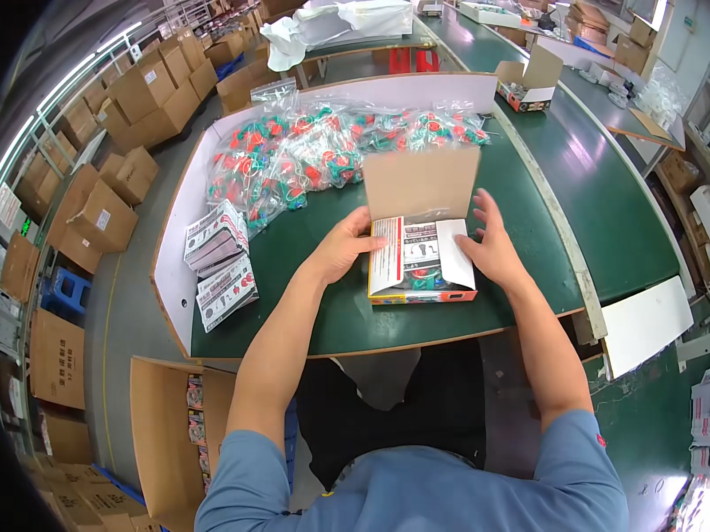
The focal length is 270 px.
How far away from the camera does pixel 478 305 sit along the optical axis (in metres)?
0.421

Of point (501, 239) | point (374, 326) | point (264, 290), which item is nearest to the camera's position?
point (501, 239)

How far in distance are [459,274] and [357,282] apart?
7.11 inches

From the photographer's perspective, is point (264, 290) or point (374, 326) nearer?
point (374, 326)

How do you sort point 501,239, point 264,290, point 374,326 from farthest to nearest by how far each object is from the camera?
1. point 264,290
2. point 374,326
3. point 501,239

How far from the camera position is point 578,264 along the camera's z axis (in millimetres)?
402

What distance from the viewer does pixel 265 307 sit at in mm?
524

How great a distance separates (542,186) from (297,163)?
561 millimetres

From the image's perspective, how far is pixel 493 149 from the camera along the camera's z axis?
1.892 feet

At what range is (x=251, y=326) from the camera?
1.704 feet

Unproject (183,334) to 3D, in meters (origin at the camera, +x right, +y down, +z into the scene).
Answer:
(-0.358, 0.139, 0.471)

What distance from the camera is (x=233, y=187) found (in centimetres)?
57.4

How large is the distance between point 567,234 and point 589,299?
144mm

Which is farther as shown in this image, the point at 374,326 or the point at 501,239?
the point at 374,326

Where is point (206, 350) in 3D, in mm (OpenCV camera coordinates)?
(-317, 173, 494)

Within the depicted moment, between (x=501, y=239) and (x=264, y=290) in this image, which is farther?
(x=264, y=290)

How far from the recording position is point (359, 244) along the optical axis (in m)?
0.422

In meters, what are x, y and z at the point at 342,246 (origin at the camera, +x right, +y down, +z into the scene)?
(-0.019, -0.029, 0.418)

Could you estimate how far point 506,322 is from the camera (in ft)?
1.334

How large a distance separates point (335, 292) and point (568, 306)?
0.432 metres

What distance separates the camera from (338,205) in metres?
0.589

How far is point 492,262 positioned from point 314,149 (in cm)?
44.7

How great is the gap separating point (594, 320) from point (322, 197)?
61.7 cm
